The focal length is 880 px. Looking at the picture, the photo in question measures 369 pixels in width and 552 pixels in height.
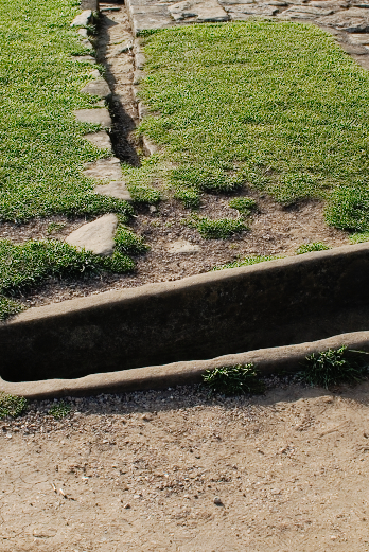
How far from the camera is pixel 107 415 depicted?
10.4 feet

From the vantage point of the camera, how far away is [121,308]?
3.67 m

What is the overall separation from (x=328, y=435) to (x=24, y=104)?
3369 millimetres

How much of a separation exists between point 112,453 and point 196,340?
0.92 metres

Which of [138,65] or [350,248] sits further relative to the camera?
[138,65]

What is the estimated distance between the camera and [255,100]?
5.66m

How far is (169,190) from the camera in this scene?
4584 millimetres

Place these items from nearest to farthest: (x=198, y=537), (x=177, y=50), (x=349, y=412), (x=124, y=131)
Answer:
1. (x=198, y=537)
2. (x=349, y=412)
3. (x=124, y=131)
4. (x=177, y=50)

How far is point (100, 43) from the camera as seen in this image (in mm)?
7354

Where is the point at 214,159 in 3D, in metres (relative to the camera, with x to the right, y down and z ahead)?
(0.17, -0.65, 4.86)

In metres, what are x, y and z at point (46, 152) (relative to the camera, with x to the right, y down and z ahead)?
(-0.78, -0.70, 4.96)

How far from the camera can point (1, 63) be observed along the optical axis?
647 cm

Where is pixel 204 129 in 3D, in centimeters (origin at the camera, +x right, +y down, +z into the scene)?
(12, -87, 521)

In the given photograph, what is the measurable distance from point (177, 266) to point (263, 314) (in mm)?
437

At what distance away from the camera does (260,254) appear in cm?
403

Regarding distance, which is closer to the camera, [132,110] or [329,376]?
[329,376]

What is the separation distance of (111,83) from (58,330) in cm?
322

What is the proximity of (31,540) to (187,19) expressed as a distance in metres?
5.80

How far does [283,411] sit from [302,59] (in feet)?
12.8

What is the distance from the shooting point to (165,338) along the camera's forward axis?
12.4ft

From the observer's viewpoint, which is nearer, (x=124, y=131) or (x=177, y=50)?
(x=124, y=131)

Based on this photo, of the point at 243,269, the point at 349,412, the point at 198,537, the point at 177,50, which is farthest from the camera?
the point at 177,50

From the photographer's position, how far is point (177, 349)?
3.81m
